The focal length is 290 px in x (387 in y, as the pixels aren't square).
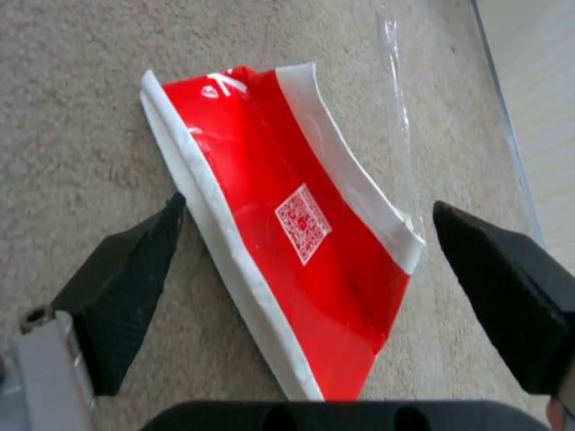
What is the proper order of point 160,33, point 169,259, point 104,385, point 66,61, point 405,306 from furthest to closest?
point 405,306 → point 160,33 → point 66,61 → point 169,259 → point 104,385

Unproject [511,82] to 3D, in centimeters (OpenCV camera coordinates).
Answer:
(48.3, -21.9, 64.1)

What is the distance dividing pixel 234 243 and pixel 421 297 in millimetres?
205

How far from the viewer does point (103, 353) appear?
72mm

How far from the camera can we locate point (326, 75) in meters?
0.27

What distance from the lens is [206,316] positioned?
147 mm

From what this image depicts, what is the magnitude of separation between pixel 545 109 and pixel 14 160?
2.579 feet

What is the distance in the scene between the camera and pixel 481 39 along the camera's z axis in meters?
0.71

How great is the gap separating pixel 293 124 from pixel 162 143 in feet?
0.22

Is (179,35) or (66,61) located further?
(179,35)

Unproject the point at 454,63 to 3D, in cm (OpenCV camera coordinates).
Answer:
(29.6, -20.5, 52.8)

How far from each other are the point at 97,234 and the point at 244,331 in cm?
7.8

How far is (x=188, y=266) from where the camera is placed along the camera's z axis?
5.81 inches

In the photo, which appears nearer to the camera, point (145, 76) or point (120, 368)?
point (120, 368)

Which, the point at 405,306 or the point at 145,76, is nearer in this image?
the point at 145,76

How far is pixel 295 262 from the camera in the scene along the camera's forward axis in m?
0.16

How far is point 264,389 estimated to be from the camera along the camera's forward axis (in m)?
0.16

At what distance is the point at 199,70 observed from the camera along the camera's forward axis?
181 mm

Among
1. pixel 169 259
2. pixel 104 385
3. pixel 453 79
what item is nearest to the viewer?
pixel 104 385

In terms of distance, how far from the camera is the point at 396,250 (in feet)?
0.48

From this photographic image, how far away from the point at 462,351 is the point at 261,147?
0.862 feet

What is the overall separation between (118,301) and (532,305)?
0.11 m

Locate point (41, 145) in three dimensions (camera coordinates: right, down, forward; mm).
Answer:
(-103, -22, 121)
